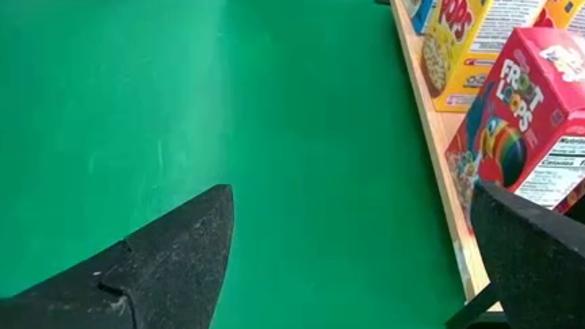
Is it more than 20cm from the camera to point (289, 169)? Yes
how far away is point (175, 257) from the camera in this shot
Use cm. Maybe 7.5cm.
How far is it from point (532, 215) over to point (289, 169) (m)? 0.281m
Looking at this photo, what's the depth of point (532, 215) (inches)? That's 3.3in.
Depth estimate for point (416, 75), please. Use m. Point (416, 75) sits about 0.382m away.
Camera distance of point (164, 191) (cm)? Somewhere near 33.7cm.
